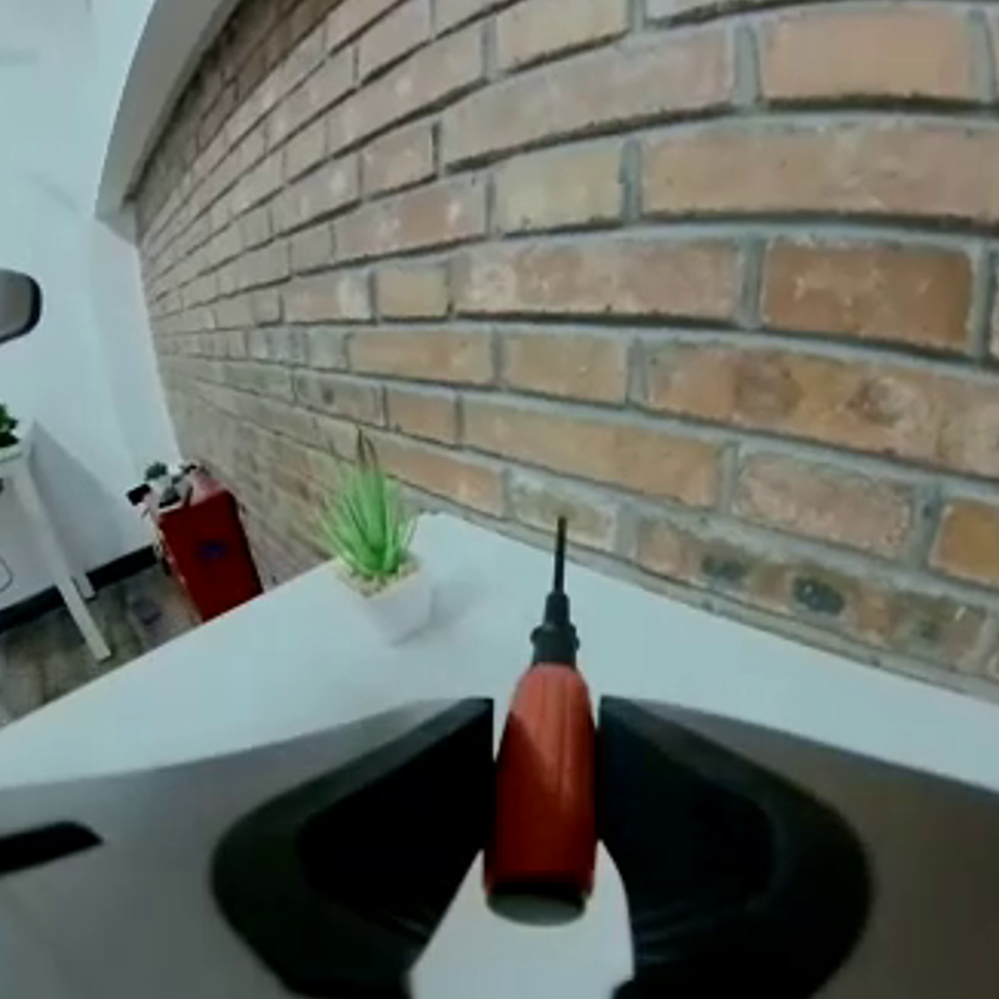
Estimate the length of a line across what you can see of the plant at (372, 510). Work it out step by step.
Actual size ~ 5.4 cm
Endpoints: (326, 539), (399, 494)
Size in pixels = sqrt((399 - 326)**2 + (539 - 494)**2) = 86 px
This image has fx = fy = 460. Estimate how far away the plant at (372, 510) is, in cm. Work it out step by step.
Depth = focal length * actual size / size in pixels = 460 * 5.4 / 86 = 28.9 cm
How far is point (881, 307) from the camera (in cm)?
19.0
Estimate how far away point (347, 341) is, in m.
0.49
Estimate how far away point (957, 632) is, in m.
0.20
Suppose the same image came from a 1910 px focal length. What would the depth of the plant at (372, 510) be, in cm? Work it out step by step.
Depth = focal length * actual size / size in pixels = 1910 * 5.4 / 86 = 119.9 cm
